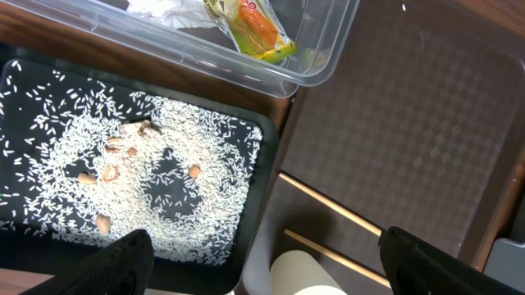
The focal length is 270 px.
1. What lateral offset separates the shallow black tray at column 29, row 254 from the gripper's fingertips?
left 22.4 centimetres
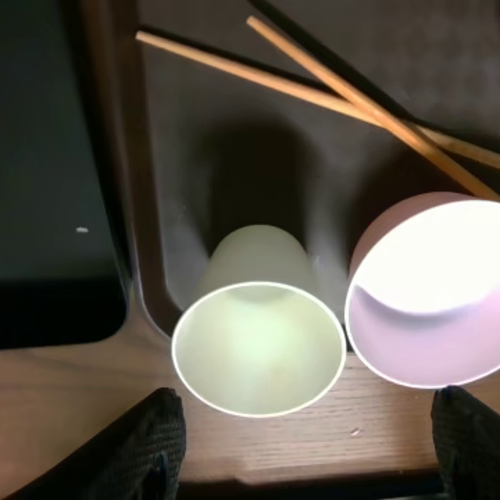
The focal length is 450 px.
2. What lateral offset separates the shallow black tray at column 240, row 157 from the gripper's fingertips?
left 3.4 centimetres
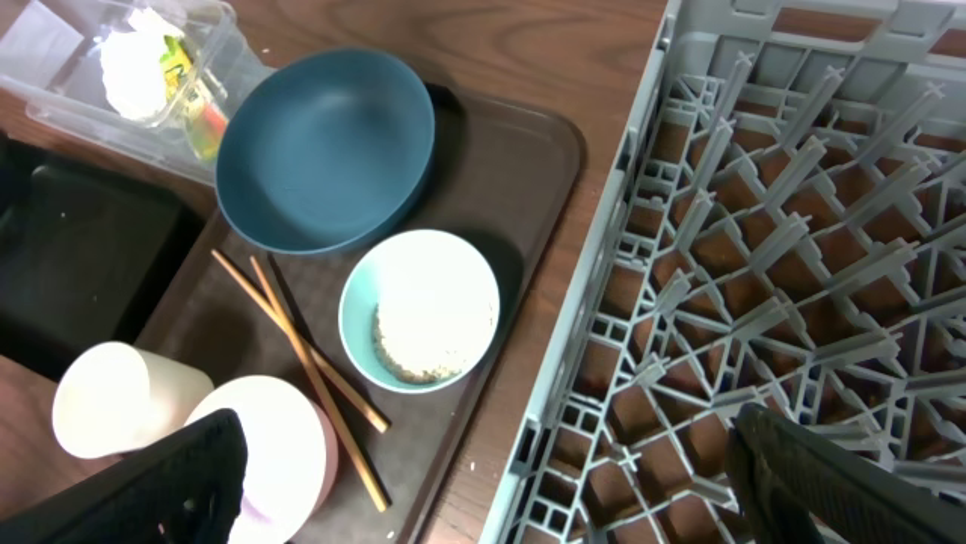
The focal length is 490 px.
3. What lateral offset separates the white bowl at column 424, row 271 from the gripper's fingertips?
left 4.5 centimetres
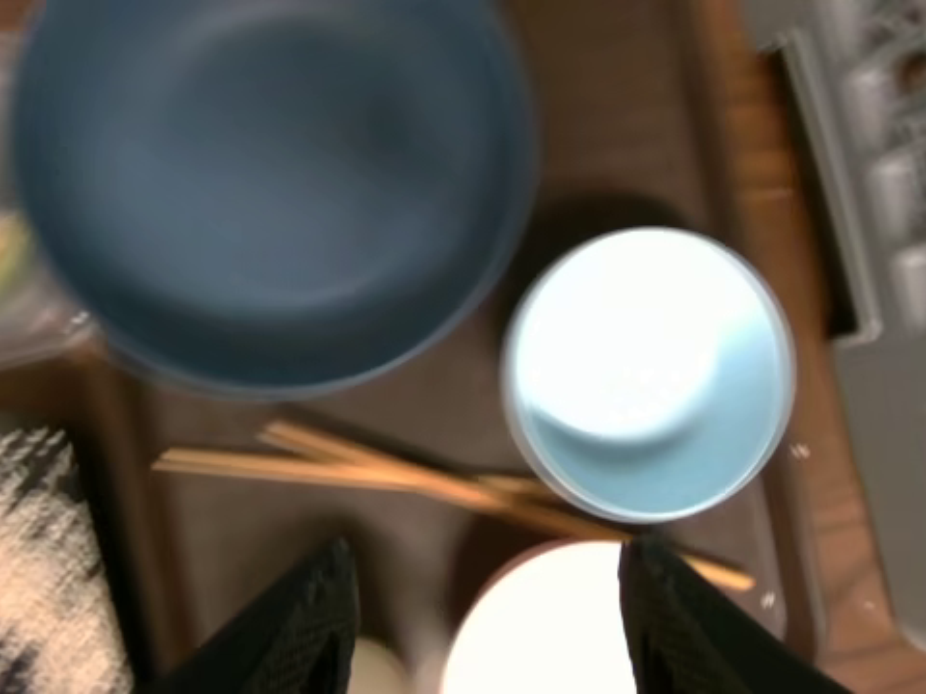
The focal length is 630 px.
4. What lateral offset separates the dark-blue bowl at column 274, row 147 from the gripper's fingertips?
left 9.7 centimetres
